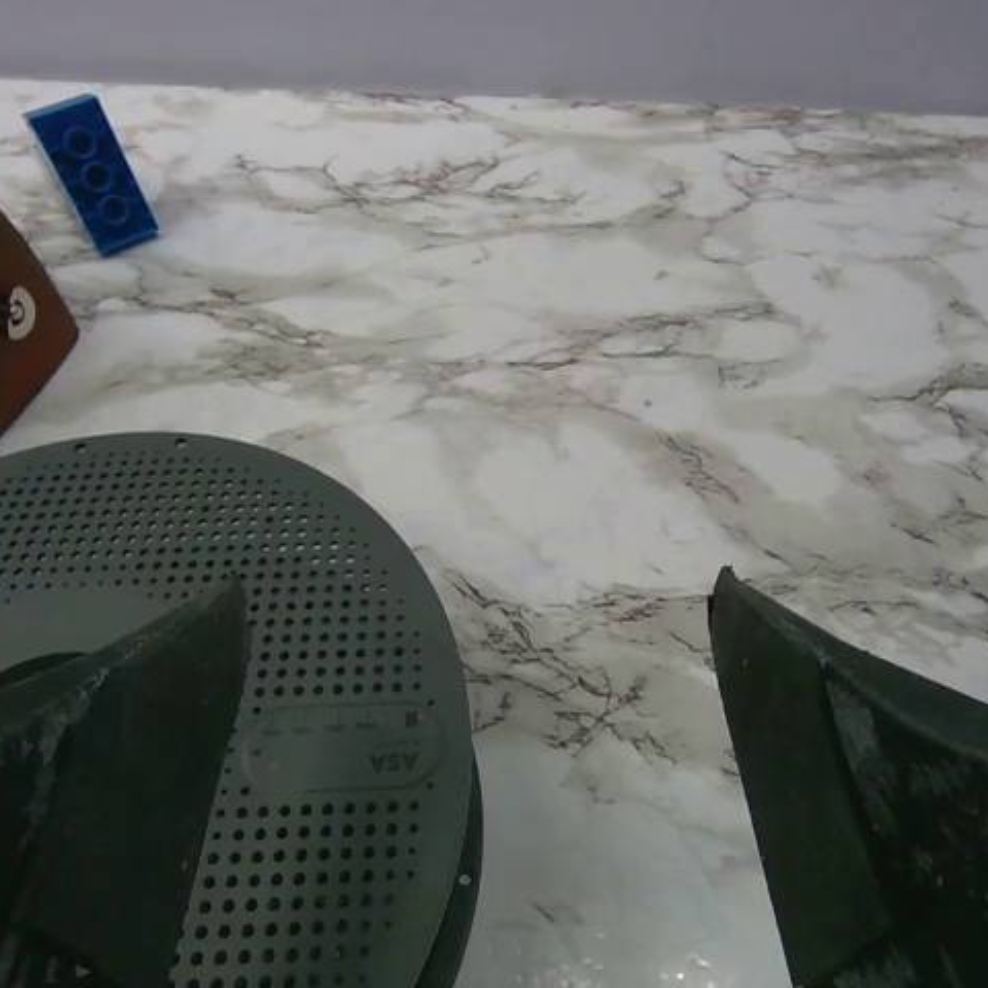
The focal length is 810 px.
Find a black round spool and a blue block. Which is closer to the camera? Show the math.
Black round spool: pixel (85, 560), depth ≈ 21.0 cm
Blue block: pixel (77, 134), depth ≈ 37.2 cm
Depths: 21.0 < 37.2
Answer: black round spool
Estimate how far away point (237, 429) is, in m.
0.330
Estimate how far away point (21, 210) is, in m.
0.429
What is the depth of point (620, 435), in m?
0.324
